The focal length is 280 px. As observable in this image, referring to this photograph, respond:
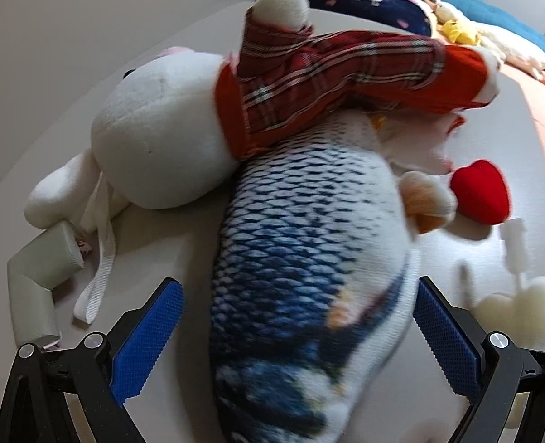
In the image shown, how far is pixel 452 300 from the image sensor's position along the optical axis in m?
0.125

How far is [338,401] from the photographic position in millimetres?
76

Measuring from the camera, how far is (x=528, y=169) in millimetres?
171

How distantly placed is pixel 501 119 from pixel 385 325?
10.78 inches

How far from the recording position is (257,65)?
0.313 ft

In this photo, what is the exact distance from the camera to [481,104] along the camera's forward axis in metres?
0.126

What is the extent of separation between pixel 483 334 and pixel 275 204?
8.7 cm

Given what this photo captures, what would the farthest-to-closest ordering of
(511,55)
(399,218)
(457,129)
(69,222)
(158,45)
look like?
(511,55) → (158,45) → (457,129) → (69,222) → (399,218)

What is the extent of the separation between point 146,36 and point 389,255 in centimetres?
38.8

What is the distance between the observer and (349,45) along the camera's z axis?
0.312 feet

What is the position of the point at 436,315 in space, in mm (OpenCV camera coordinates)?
(56, 33, 81)

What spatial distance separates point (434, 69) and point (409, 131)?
2.24 inches

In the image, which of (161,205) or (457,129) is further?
(457,129)

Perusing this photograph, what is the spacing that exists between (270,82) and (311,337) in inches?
3.74

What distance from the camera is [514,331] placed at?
0.291 ft

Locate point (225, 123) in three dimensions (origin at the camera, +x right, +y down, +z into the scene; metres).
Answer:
(-0.020, -0.040, 0.111)

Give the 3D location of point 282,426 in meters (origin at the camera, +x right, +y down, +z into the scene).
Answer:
(0.002, 0.066, 0.072)

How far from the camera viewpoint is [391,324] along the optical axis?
0.087m

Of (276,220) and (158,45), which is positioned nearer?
(276,220)

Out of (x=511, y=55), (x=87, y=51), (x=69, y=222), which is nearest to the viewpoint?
(x=69, y=222)

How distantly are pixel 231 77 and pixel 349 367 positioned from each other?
11.6 cm

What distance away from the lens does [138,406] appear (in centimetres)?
10.5
